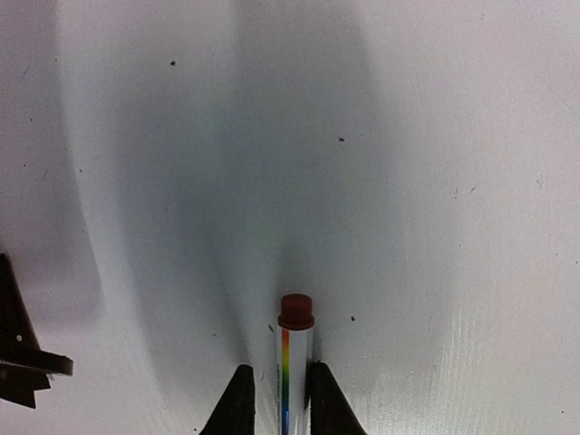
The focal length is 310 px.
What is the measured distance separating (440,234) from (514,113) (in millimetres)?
46

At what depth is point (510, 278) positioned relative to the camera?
0.272ft

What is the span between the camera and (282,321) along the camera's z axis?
0.090 metres

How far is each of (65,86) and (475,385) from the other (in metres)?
0.192

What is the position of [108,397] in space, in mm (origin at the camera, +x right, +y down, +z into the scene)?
(-80, 82, 112)

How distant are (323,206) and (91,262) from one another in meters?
0.086

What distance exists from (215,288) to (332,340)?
1.59 inches

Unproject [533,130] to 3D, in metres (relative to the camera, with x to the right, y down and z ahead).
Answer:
(0.080, -0.028, 0.075)

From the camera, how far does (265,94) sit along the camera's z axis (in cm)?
8.5

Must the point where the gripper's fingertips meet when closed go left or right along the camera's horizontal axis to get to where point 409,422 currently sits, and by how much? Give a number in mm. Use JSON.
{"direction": "right", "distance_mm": 46}

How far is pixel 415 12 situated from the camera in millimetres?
75

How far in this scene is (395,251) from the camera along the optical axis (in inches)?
3.42

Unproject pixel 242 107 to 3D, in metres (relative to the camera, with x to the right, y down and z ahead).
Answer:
(-0.012, -0.032, 0.086)

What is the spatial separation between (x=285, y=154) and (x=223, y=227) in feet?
0.093

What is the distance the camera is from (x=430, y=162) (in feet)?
0.269

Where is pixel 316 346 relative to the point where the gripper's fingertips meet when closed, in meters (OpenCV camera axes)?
(0.008, -0.010, 0.000)

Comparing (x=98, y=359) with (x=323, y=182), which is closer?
(x=323, y=182)

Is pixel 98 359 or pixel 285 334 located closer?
pixel 285 334

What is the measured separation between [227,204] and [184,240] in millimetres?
19

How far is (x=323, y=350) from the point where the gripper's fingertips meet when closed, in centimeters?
1.4

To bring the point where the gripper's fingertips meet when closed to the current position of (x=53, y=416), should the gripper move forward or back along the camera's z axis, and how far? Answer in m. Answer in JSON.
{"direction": "forward", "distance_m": 0.030}

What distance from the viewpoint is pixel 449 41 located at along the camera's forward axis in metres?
0.075

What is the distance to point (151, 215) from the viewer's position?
95mm

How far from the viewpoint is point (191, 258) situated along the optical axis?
95mm

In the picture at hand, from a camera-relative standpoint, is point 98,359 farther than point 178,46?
Yes
